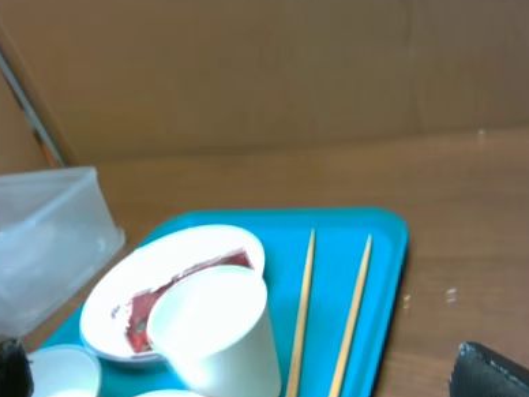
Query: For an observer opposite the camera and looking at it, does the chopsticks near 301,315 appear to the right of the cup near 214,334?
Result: No
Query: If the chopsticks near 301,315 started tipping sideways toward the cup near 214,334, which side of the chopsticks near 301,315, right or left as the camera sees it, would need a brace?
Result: Left
